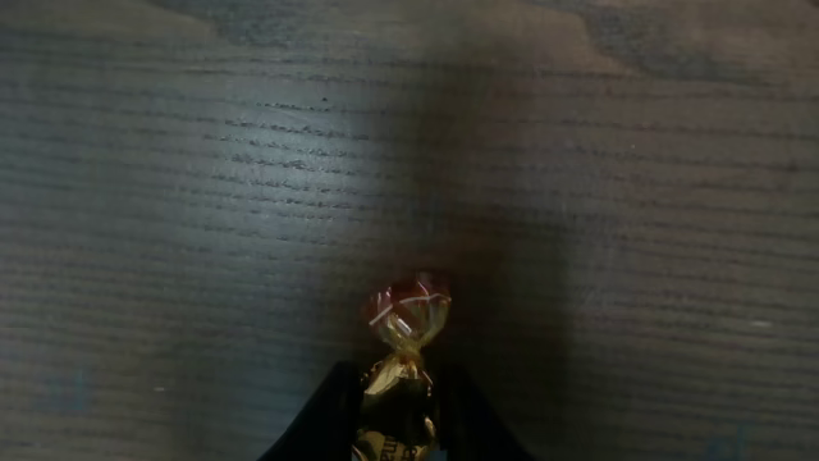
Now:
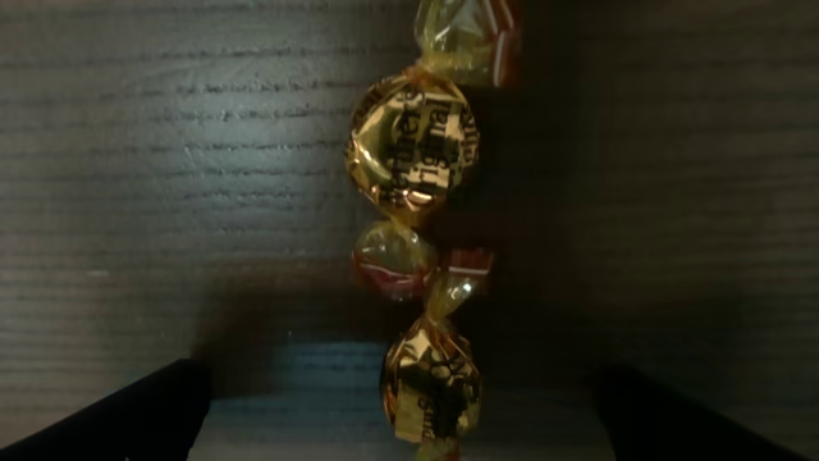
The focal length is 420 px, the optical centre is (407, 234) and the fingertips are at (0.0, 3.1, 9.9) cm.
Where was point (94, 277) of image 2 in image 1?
[756, 327]
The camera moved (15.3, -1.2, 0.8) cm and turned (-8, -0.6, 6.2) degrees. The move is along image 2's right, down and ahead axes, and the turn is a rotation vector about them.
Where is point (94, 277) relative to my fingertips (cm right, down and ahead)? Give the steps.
In image 1: (756, 327)
Lens distortion: small
Without the rotation = (756, 327) rotated by (8, 0.6, -6.2) degrees = (763, 230)
Disparity in x = 763 - 94 = 669 px
Pixels from centre = 763 - 407 = 356 px
Depth = (focal length × move right - pixels from centre × move ahead) / disparity = (420 × 15.3 - 356 × 0.8) / 669 = (6426 - 284.8) / 669 = 6141.2 / 669 = 9.2 cm
Right of the camera = (x - centre x) × depth / focal length = (94 - 407) × 9.2 / 420 = -6.9 cm
Down from the camera = (y - centre y) × depth / focal length = (277 - 234) × 9.2 / 420 = 0.9 cm
Offset = (right, down, depth) - fingertips = (-6.9, 0.9, 9.2) - (0.0, 3.1, 9.9) = (-6.9, -2.2, -0.7) cm
Between the fingers? no
